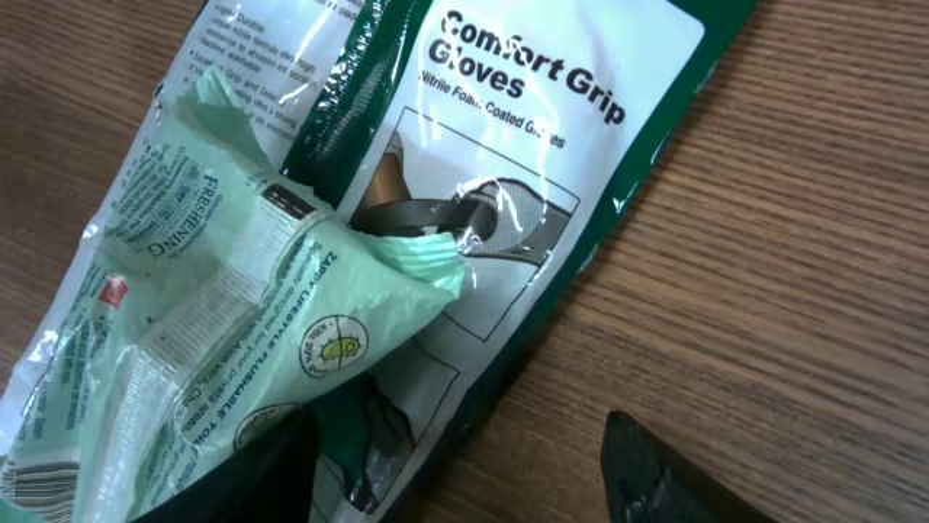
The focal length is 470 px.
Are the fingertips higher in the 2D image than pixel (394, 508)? Yes.
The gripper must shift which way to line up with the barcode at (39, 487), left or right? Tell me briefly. Left, I think.
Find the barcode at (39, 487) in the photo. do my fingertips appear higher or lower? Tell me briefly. In the photo, the fingertips appear higher than the barcode at (39, 487).
